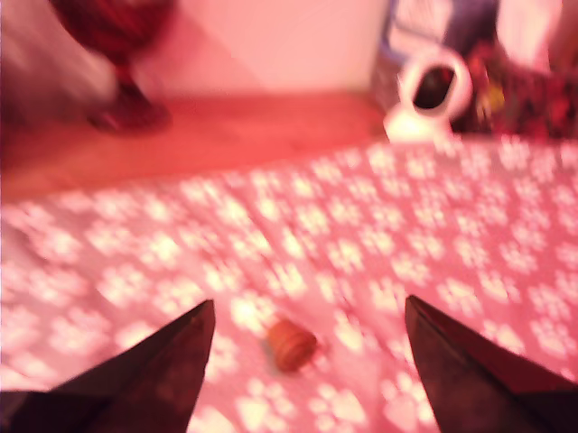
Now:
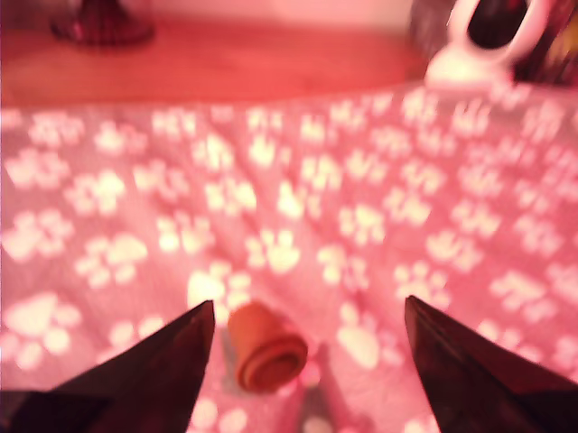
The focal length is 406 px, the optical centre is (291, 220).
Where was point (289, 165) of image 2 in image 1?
[288, 215]
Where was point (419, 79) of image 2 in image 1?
[380, 135]
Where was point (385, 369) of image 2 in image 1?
[366, 351]
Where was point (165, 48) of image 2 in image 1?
[179, 126]
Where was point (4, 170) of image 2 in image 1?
[85, 238]
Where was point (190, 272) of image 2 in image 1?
[230, 299]
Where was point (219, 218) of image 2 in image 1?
[244, 260]
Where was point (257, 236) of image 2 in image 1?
[271, 269]
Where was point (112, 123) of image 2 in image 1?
[154, 195]
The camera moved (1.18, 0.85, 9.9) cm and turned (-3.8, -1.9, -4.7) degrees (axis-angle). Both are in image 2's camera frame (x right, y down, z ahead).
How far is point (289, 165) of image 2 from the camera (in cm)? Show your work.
Same point in image 1: (288, 215)
Lens distortion: small
Corrected for the turn = (288, 215) rotated by (3.8, 1.9, 4.7) degrees = (303, 188)
Disparity in y = 188 - 165 = 23 px
Pixels from centre = 188 - 220 = -32 px
Depth = (focal length × move down - pixels from centre × move ahead) / disparity = (406 × 0.85 - (-32) × 9.9) / 23 = (345.1 - (-316.8)) / 23 = 661.9 / 23 = 28.8 cm
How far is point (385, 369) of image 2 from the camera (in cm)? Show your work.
Same point in image 1: (366, 351)
Lens distortion: small
Corrected for the turn = (366, 351) rotated by (3.8, 1.9, 4.7) degrees = (369, 329)
Disparity in y = 329 - 369 = -40 px
Pixels from centre = 329 - 220 = 109 px
Depth = (focal length × move down - pixels from centre × move ahead) / disparity = (406 × 0.85 - 109 × 9.9) / (-40) = (345.1 - 1079.1) / (-40) = -734 / (-40) = 18.4 cm
